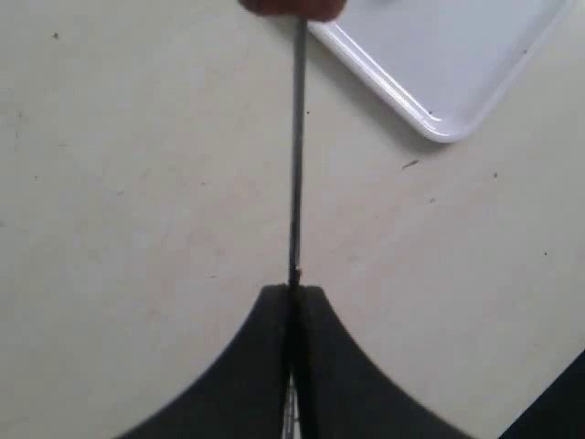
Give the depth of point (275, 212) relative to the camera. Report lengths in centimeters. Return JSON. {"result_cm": 31.2}
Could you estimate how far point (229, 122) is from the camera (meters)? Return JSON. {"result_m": 0.301}
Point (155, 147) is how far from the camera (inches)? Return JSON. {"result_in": 11.6}
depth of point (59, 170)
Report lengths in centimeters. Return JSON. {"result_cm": 28.4}
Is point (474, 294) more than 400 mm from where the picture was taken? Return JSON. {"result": false}
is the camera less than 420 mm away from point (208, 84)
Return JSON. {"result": true}
